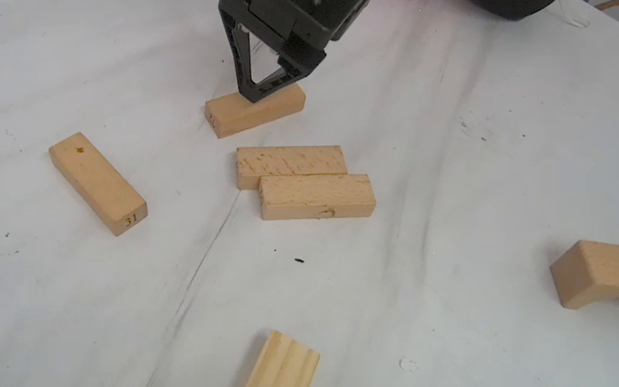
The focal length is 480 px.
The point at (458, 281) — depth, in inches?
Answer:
It's about 12.6 in away.
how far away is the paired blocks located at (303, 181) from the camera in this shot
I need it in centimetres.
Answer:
Estimated at 32.4 cm.
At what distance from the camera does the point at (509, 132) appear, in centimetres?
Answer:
The depth is 42.0 cm.
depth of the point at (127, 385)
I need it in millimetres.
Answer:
234 mm or so.
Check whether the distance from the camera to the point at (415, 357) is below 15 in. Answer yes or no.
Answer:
Yes
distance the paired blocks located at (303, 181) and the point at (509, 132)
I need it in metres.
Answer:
Somewhere around 0.193 m.
